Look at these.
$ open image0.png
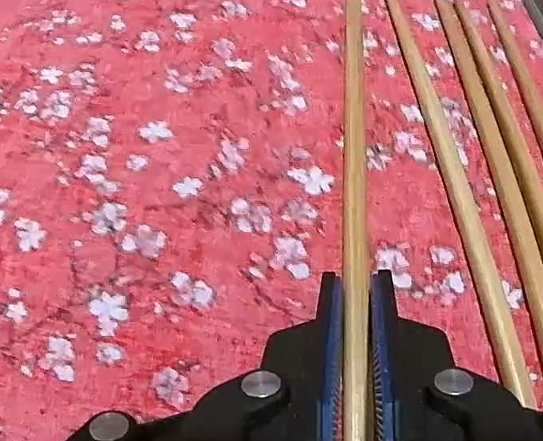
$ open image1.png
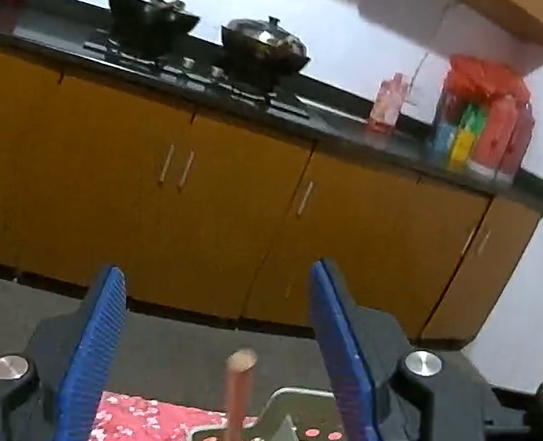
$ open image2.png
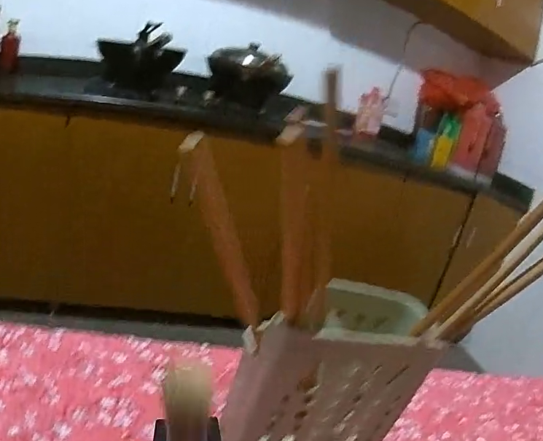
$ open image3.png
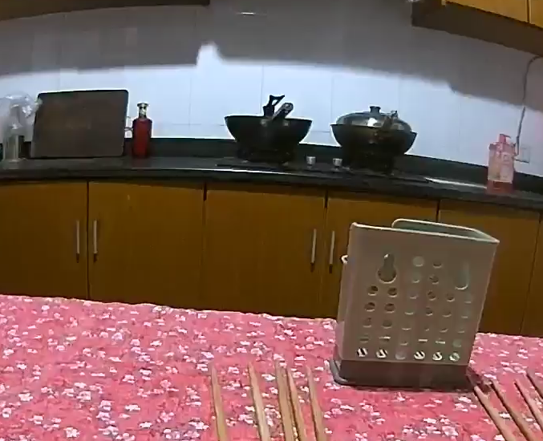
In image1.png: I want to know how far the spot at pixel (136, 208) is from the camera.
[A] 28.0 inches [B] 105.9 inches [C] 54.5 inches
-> [C]
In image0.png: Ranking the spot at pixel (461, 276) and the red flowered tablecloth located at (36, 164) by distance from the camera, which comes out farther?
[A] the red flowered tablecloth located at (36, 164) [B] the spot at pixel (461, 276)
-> [A]
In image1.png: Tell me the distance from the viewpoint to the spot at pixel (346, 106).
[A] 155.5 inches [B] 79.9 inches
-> [B]
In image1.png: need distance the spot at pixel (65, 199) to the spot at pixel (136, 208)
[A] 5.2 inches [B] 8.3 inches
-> [B]
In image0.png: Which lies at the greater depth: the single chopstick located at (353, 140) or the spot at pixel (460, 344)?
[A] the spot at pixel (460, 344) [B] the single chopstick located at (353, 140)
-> [B]
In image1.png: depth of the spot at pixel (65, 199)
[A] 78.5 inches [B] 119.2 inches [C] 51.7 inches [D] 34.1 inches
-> [C]
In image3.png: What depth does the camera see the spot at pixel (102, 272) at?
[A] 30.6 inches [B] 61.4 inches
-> [B]
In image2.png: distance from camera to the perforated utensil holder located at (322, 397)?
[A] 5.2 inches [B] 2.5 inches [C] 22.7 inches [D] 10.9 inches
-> [D]
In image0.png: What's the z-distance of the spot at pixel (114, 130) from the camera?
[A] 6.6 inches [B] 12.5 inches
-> [A]
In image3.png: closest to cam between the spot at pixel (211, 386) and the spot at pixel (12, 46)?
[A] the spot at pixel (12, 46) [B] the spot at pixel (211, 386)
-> [B]
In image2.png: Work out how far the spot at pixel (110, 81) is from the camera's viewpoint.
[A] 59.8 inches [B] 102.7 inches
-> [A]
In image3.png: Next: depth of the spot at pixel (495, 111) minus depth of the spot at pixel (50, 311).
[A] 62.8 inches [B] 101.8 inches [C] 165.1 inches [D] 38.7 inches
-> [A]
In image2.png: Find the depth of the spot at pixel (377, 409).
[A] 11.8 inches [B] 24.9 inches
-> [A]
